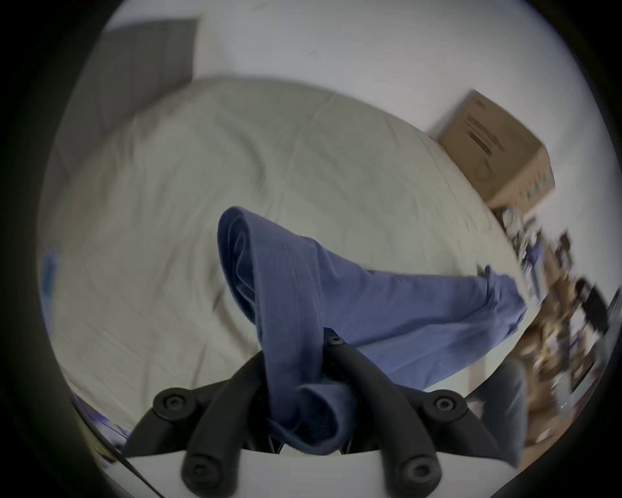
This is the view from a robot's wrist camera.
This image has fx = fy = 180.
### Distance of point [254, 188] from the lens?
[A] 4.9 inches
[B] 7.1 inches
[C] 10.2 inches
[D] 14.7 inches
[C]

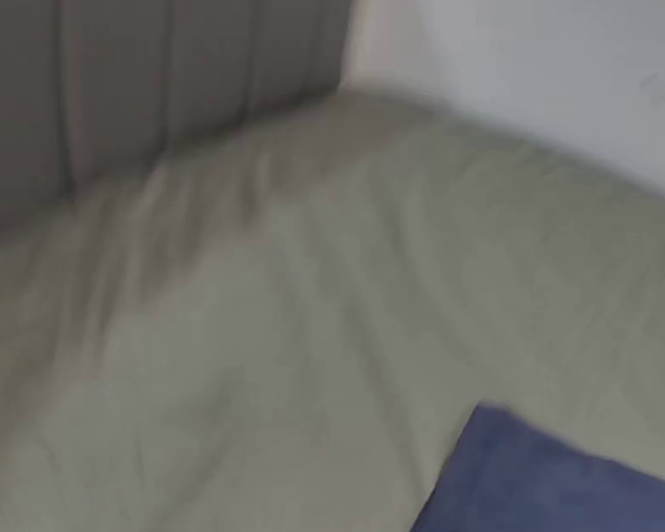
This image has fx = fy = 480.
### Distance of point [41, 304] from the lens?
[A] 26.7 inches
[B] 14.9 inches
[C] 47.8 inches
[B]

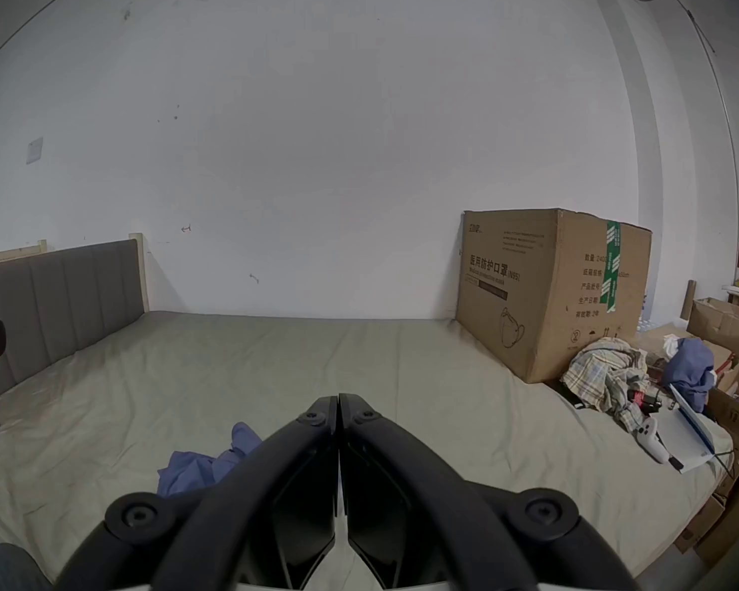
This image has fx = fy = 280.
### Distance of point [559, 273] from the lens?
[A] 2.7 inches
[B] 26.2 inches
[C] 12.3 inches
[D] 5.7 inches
[B]

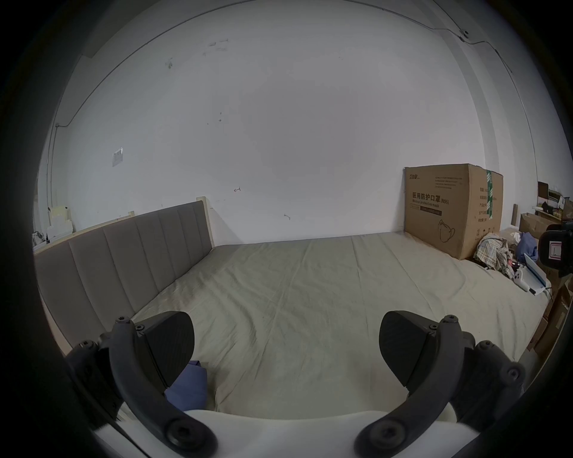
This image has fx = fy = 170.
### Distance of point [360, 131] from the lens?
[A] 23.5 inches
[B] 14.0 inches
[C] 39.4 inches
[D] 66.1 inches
[C]

